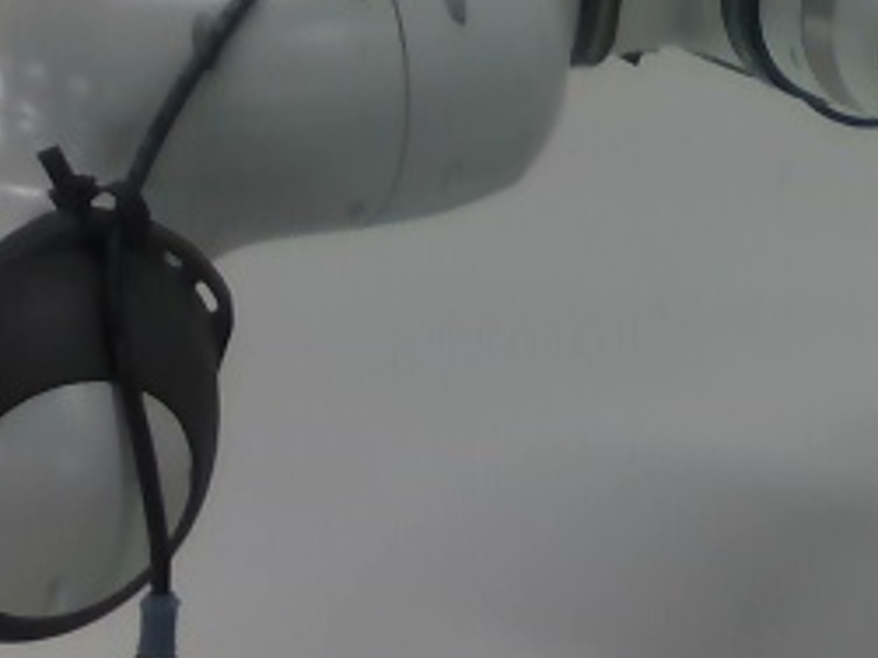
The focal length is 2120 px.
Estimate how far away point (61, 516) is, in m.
0.56
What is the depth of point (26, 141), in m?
0.61
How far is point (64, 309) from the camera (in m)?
0.56
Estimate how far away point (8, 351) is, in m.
0.55
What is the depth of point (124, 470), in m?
0.56
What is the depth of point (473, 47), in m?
0.66
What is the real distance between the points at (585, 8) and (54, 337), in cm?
31.2
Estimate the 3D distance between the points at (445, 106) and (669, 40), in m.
0.23
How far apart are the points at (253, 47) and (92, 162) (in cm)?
5.7
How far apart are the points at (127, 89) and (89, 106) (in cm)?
1.2
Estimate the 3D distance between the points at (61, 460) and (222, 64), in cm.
12.7
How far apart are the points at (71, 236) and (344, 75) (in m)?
0.10
